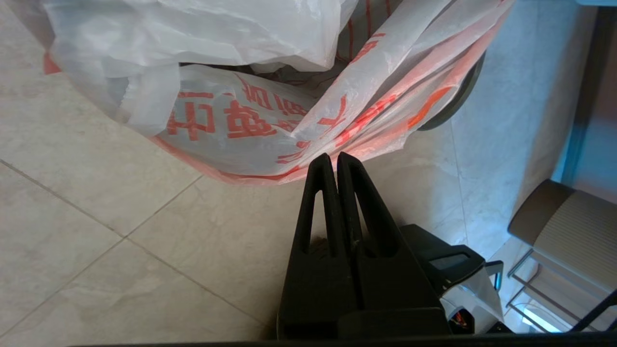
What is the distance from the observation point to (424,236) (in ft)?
2.23

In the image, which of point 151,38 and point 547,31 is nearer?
point 151,38

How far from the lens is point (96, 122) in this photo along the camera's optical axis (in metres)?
0.35

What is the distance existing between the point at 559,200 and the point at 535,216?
3.65 inches

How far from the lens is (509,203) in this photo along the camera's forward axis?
1.09 meters

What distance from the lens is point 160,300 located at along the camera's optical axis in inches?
20.15

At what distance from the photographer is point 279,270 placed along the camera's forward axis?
2.049 ft

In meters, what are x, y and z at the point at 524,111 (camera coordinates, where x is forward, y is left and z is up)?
(0.847, -0.588, 0.181)

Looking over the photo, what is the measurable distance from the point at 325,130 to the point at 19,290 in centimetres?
47.0

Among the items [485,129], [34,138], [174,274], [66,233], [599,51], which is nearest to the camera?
[34,138]

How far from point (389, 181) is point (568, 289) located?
4.830ft

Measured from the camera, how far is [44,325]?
43.2 centimetres

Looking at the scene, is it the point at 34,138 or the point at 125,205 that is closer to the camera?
the point at 34,138

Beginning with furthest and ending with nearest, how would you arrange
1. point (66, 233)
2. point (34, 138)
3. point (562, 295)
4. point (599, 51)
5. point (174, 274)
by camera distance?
point (562, 295)
point (599, 51)
point (174, 274)
point (66, 233)
point (34, 138)

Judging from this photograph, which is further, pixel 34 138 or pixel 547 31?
pixel 547 31

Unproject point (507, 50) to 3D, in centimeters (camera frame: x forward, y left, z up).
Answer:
(68.4, -43.8, 27.9)

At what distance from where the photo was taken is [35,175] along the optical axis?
13.66 inches

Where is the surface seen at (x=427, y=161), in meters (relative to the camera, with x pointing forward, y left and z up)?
(0.720, -0.274, 0.037)

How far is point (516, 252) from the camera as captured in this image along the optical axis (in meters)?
1.39

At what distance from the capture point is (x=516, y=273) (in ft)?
5.00

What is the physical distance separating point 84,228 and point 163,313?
21.6 centimetres

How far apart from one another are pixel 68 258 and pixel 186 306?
21.1 cm

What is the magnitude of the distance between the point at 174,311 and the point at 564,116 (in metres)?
1.24
